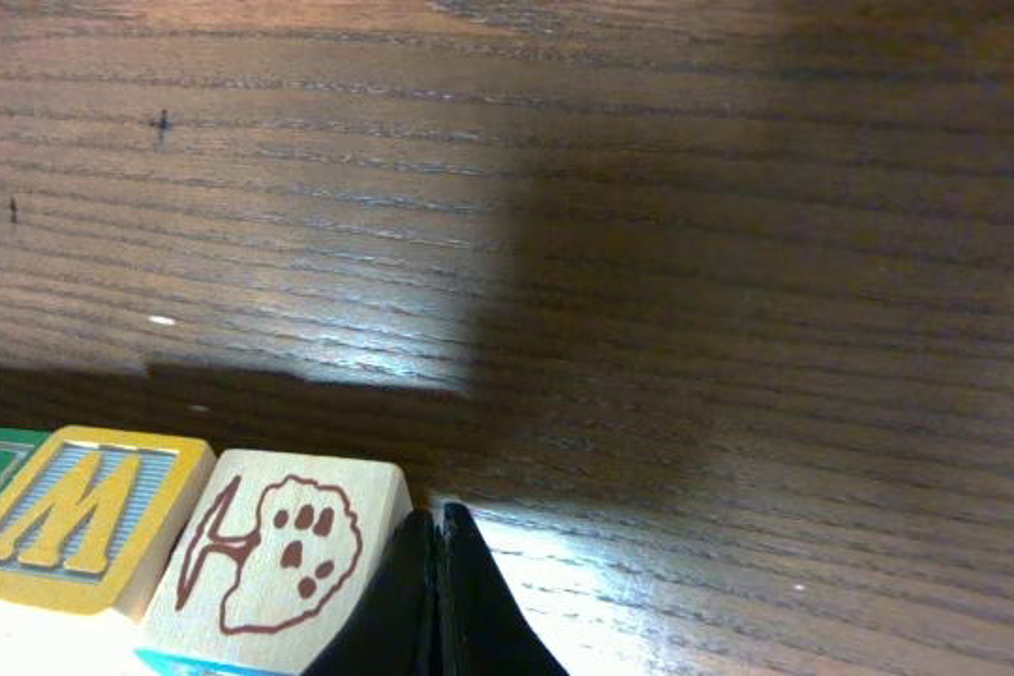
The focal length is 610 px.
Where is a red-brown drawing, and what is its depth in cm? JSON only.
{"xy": [301, 543], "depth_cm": 9.0}
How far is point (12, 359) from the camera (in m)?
0.124
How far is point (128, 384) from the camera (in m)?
0.117
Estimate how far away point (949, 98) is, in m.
0.077
